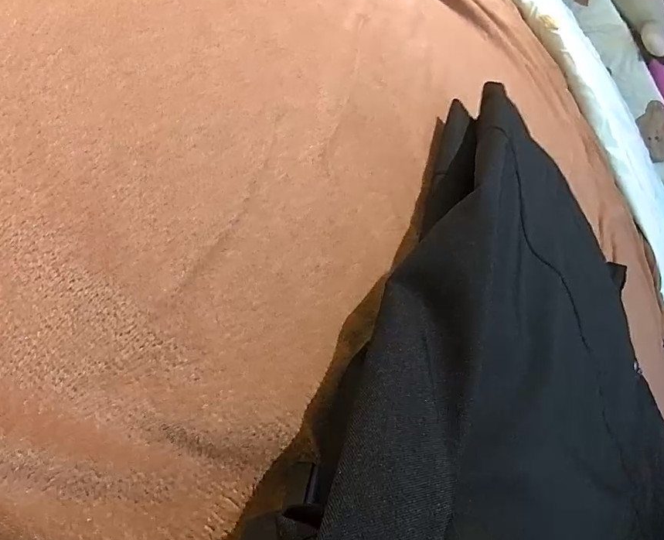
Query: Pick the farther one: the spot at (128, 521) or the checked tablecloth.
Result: I don't see any checked tablecloth in this image.
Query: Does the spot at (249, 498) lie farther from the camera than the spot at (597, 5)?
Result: No.
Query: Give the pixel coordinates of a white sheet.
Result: (588, 71)
